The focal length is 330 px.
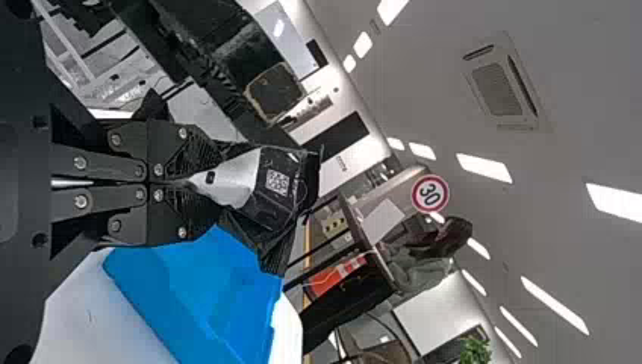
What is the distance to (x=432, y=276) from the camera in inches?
92.72

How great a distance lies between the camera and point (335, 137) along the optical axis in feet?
22.820

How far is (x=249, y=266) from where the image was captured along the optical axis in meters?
0.613

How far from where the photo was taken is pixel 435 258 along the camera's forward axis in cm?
240.2

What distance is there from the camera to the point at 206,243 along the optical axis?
0.566 m
